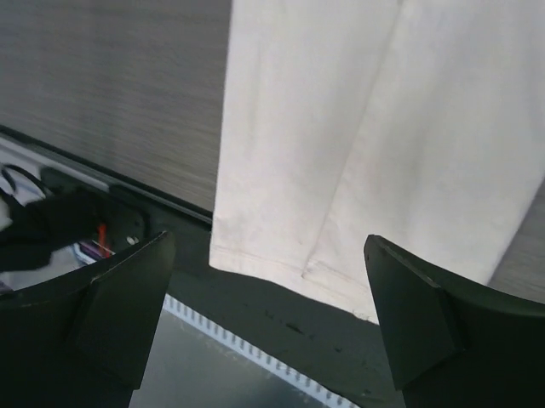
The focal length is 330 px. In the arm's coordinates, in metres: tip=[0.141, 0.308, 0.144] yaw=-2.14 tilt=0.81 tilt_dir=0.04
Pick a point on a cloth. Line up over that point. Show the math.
Cloth: pixel (387, 118)
Spot straight below the gripper: (356, 193)
Error right in the picture ~ 0.018 m
Error up in the picture ~ 0.057 m
Picture right, in the arm's axes = (cos(yaw), sin(yaw)) = (cos(-2.14), sin(-2.14)) = (-0.539, -0.842)
Picture up, in the arm's axes = (-sin(yaw), cos(yaw)) = (0.842, -0.539)
Move = error right * picture right + error up * picture up = 0.018 * (-0.539, -0.842) + 0.057 * (0.842, -0.539) = (0.038, -0.046) m
New position = tip + move = (0.141, 0.308) + (0.038, -0.046) = (0.179, 0.262) m
Length of the move = sqrt(0.038**2 + (-0.046)**2) = 0.060 m
Lined up already (within 0.02 m)? 0.060 >= 0.02, so no
